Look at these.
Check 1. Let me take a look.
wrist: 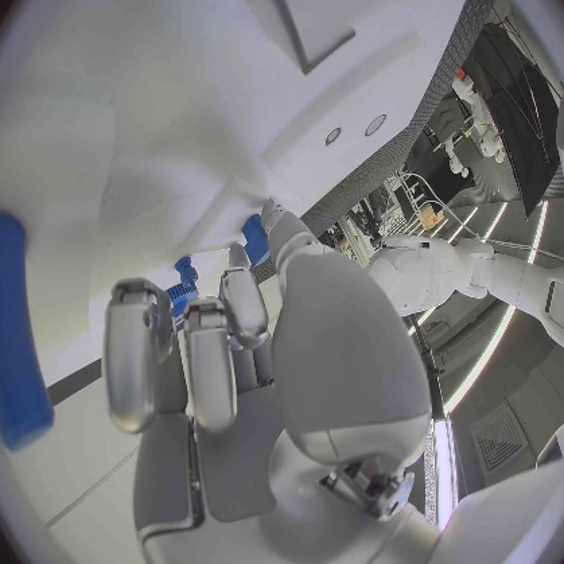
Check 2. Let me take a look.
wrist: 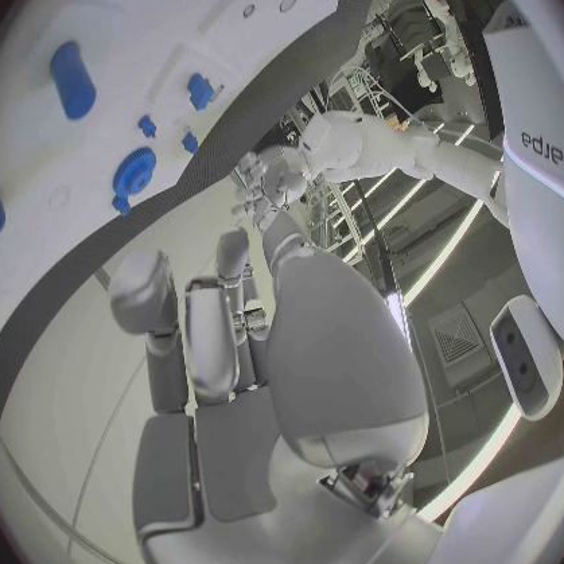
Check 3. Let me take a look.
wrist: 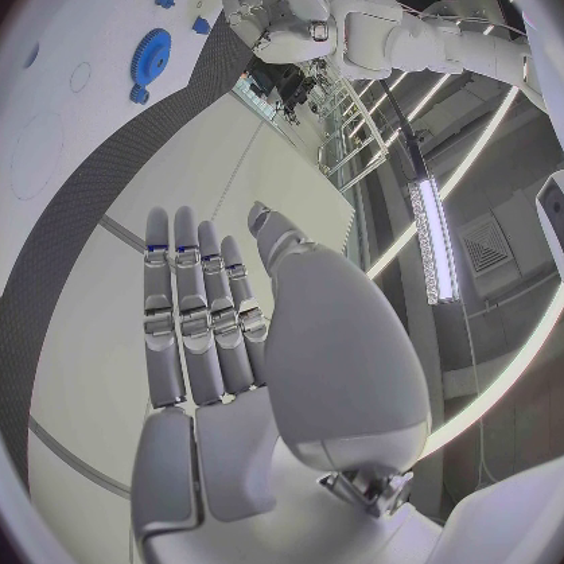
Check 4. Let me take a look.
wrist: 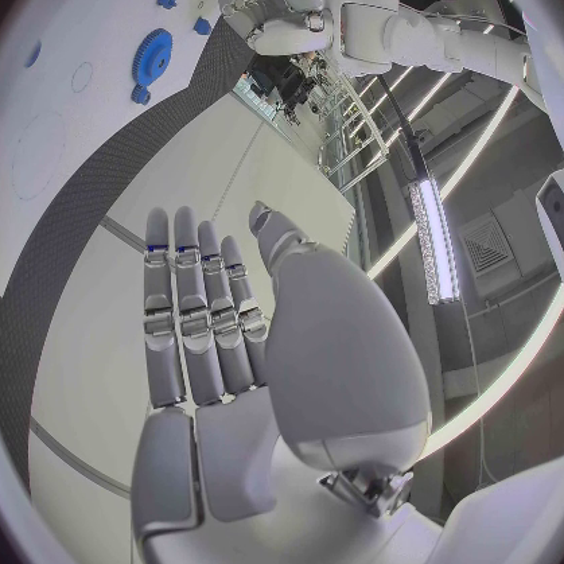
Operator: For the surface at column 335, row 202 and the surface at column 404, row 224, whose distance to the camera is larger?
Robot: surface at column 404, row 224
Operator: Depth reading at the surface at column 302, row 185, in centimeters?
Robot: 128.7
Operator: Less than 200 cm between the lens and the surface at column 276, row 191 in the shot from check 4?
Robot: yes
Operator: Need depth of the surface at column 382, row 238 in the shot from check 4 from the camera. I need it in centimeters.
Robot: 264.5
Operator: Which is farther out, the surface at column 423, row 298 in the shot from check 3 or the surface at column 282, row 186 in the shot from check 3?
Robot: surface at column 423, row 298 in the shot from check 3
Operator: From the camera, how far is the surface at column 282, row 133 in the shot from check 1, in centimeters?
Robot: 8.1
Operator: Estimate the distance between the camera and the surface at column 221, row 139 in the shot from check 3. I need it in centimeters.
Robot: 103.1
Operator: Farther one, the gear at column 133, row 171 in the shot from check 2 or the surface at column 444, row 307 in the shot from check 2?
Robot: surface at column 444, row 307 in the shot from check 2
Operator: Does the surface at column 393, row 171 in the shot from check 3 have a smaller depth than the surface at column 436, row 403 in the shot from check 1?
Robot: no
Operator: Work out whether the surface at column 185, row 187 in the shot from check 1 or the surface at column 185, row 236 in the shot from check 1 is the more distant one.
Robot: surface at column 185, row 236 in the shot from check 1
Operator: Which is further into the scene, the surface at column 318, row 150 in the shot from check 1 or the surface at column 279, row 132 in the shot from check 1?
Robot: surface at column 318, row 150 in the shot from check 1
